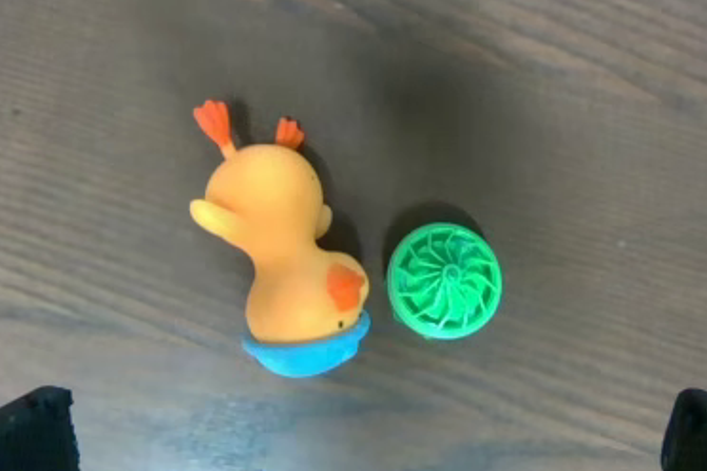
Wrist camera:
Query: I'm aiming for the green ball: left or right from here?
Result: Should be right.
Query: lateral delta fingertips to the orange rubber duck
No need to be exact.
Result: Approximately 4 cm to the left.
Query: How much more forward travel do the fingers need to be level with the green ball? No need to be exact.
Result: Roughly 16 cm.
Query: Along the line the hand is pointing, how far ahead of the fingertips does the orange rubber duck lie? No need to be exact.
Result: Still 16 cm.
